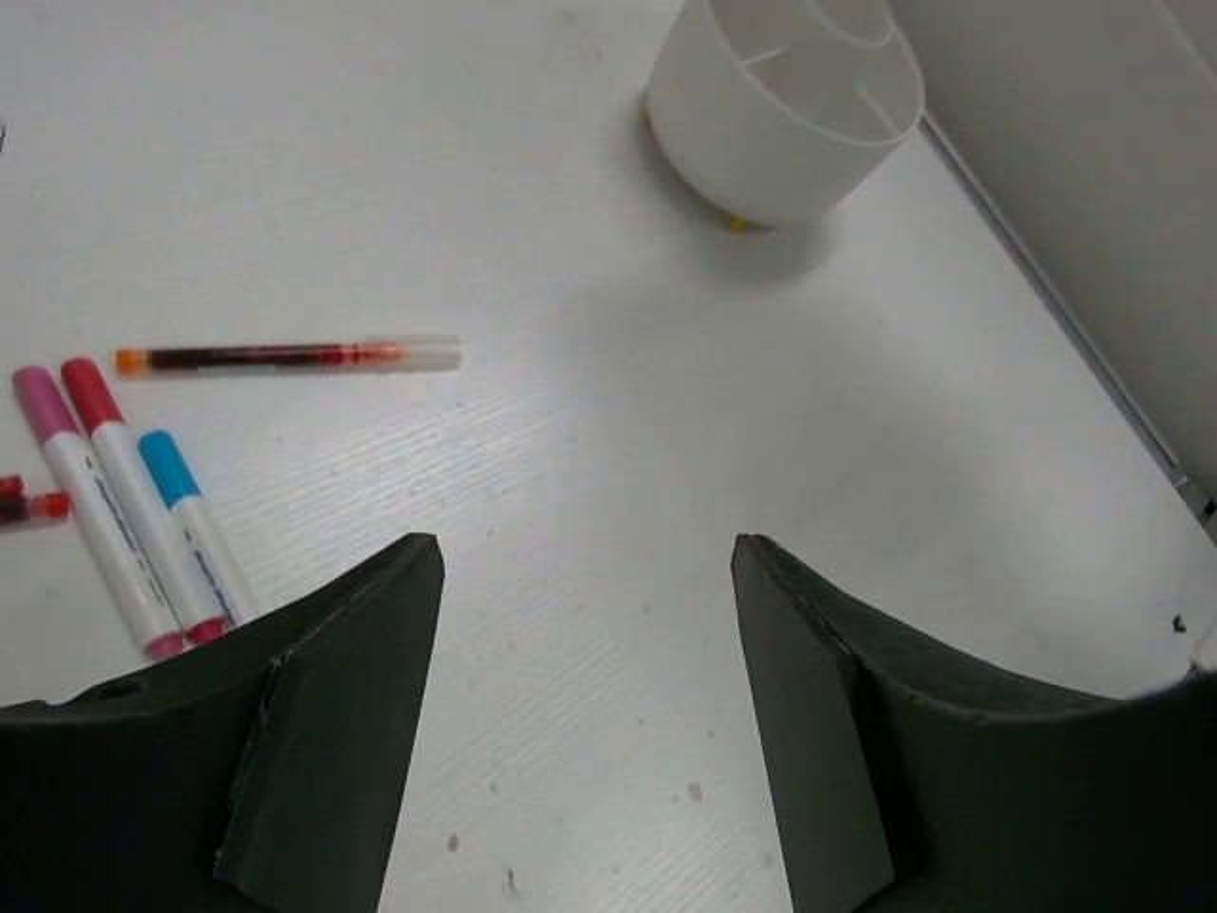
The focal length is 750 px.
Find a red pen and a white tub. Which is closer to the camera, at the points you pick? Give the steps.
Red pen: at (288, 358), depth ≈ 32.1 cm
White tub: at (780, 143), depth ≈ 39.3 cm
Depths: 32.1 < 39.3
Answer: red pen
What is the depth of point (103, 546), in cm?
26.7
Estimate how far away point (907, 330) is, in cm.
50.3
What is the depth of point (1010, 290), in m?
0.568
